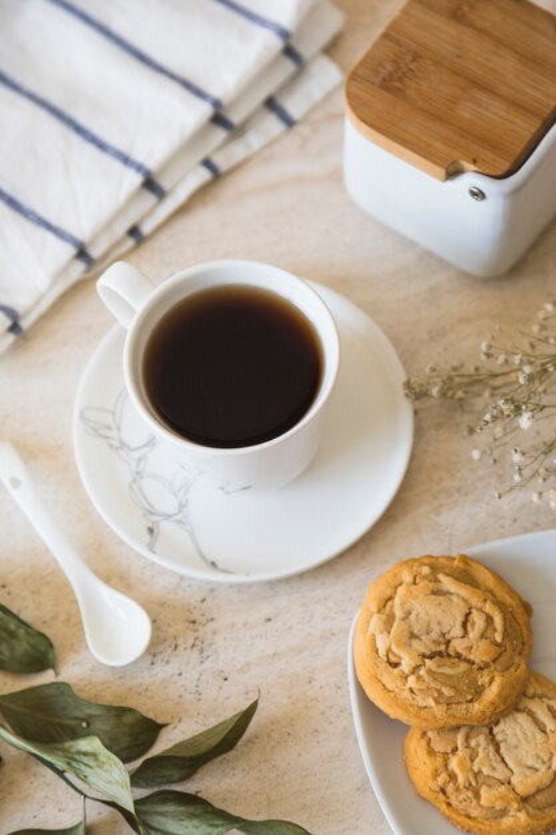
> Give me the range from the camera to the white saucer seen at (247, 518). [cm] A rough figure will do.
Estimated at 76 centimetres.
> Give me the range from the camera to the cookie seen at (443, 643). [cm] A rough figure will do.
Estimated at 70 centimetres.
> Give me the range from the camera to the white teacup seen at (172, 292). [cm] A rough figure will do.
Estimated at 73 centimetres.
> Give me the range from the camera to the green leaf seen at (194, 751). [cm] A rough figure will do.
Estimated at 72 centimetres.
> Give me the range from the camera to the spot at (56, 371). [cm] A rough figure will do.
Estimated at 80 centimetres.
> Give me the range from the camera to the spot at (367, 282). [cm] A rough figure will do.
Estimated at 81 centimetres.
